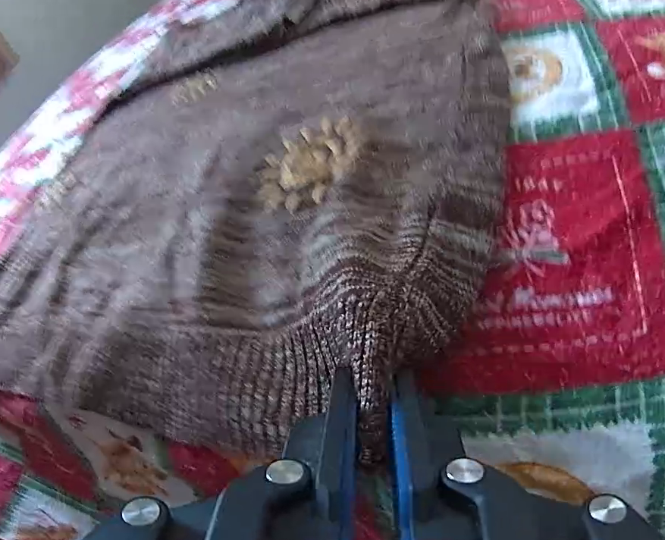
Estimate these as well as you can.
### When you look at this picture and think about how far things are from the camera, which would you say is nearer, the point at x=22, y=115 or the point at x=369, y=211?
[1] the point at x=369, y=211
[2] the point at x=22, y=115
[1]

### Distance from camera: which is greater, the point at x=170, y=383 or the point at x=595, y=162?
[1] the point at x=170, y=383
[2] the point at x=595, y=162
[1]

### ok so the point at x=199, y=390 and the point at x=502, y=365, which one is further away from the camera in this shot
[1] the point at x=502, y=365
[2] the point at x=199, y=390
[2]

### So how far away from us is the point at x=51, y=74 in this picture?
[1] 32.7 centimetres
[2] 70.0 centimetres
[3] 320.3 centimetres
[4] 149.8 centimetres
[4]

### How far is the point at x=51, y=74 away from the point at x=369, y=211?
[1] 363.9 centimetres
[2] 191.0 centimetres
[2]

